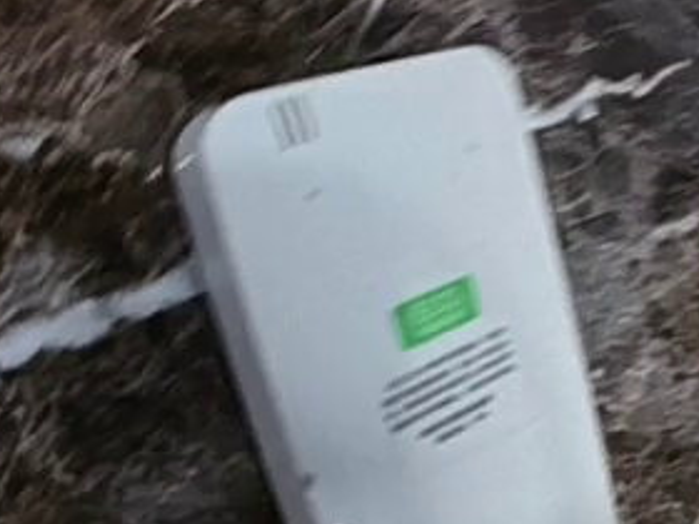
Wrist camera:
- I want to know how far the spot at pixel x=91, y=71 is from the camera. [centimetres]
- 11.8 cm
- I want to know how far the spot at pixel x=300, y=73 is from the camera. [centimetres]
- 13.4 cm
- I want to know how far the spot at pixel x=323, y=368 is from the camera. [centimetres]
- 11.6 cm
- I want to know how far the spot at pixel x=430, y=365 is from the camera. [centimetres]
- 12.4 cm
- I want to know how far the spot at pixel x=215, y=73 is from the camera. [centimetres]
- 12.8 cm
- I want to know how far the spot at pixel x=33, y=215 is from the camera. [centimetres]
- 11.4 cm
